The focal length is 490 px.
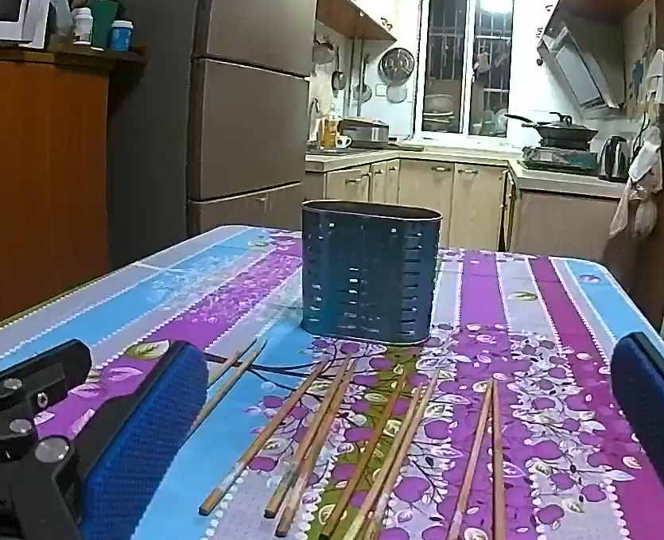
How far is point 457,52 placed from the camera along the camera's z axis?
3526 millimetres

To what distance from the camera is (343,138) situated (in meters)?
3.297

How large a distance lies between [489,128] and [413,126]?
618 millimetres

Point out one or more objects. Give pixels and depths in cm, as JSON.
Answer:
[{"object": "chopsticks", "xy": [376, 447], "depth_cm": 35.6}]

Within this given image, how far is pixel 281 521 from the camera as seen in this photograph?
0.900 feet

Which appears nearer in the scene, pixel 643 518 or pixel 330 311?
pixel 643 518

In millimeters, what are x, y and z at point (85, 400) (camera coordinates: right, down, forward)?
(-222, 120, 387)

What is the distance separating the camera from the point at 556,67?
3.080 metres

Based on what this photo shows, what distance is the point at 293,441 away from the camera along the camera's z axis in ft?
1.187

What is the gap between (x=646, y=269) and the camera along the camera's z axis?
156.9 centimetres

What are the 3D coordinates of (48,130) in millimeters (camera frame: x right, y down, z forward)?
(-659, -287, 948)

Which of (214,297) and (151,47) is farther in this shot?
(151,47)

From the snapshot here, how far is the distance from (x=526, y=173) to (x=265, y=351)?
1781 millimetres

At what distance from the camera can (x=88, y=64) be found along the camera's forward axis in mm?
1008

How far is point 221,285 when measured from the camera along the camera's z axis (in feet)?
2.274

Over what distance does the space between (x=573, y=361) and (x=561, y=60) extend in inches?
108.74

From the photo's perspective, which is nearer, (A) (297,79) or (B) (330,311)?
(B) (330,311)

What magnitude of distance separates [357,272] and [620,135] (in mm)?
2110
